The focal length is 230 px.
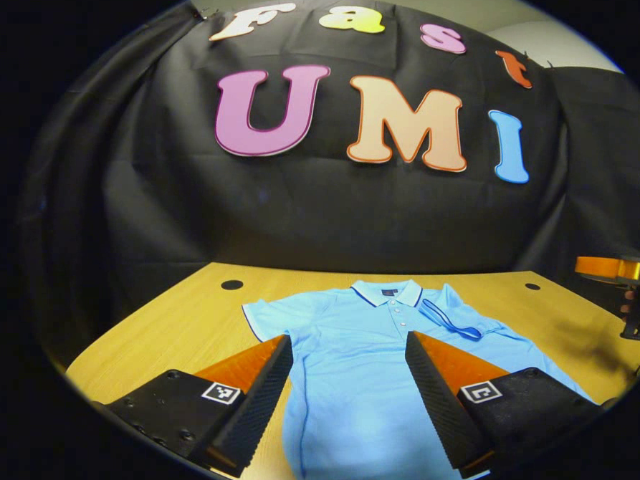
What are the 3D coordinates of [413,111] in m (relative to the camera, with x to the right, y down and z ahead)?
(0.232, -0.388, 0.478)

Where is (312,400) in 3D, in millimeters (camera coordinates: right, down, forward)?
(-16, 200, 194)

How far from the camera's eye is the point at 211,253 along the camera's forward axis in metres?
0.629

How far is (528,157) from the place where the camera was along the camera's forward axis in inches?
18.49

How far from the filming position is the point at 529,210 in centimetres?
51.7

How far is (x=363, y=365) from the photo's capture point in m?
0.247

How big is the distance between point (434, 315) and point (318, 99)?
24.30 inches

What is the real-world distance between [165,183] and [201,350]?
51.9cm

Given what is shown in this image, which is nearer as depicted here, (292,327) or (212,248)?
(292,327)

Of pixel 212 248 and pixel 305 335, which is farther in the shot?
pixel 212 248

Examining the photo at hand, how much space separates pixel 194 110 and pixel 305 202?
0.456 meters

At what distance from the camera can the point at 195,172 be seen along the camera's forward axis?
0.533 m

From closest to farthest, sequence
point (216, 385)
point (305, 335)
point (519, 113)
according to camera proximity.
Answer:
point (216, 385) < point (305, 335) < point (519, 113)

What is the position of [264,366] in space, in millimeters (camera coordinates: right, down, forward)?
(-31, 73, 99)

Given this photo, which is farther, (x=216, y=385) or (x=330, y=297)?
(x=330, y=297)

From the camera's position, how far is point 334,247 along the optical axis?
0.602 meters

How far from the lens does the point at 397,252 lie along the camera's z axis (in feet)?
1.956

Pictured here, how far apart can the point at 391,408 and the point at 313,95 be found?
705mm

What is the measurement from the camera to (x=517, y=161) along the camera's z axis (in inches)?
18.87

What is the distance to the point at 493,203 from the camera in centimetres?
52.7

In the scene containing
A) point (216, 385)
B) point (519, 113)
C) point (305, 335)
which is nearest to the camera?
point (216, 385)

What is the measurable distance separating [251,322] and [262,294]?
5.05 inches

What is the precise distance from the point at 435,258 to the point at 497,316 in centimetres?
28.6
